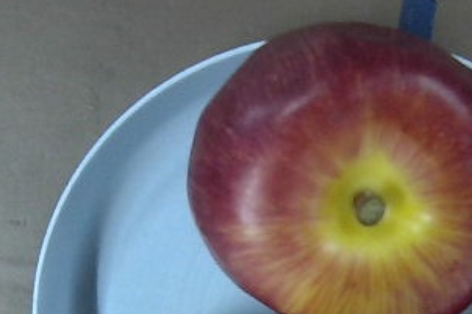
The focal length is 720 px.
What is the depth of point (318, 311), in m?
0.160
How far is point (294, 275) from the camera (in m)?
0.157
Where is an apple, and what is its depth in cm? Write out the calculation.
Position in the image: (354, 158)
Edges: (272, 307), (443, 51)
Size in pixels = sqrt((443 - 272)^2 + (307 - 51)^2) = 308 px
True size: about 6.7 cm
Distance from the camera = focal length * true size / size in pixels = 720 * 6.7 / 308 = 15.7 cm
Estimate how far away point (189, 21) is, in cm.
21.0
